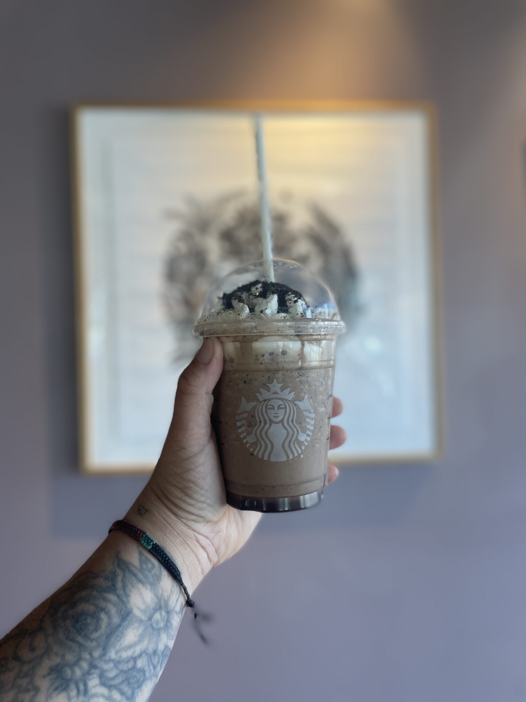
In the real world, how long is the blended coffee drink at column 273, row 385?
about 6.3 inches
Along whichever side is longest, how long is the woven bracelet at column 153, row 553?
about 3.1 inches
